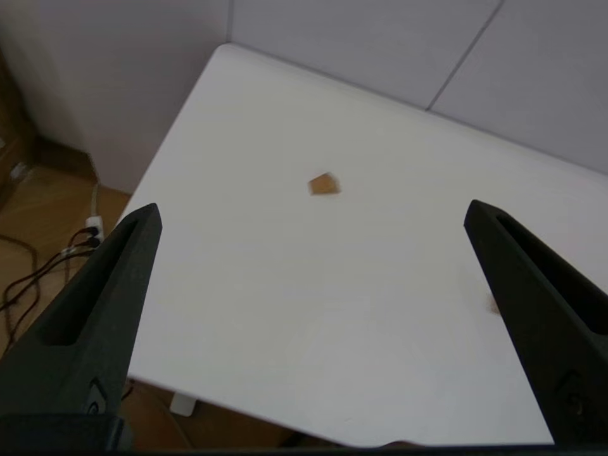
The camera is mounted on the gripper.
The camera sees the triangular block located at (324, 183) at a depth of 64.7 centimeters.
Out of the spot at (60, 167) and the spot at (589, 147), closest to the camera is the spot at (589, 147).
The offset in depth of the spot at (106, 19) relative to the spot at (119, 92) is -17.2 centimeters.
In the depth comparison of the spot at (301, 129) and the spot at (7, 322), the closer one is the spot at (301, 129).
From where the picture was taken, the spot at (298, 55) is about 75.1 centimeters away.
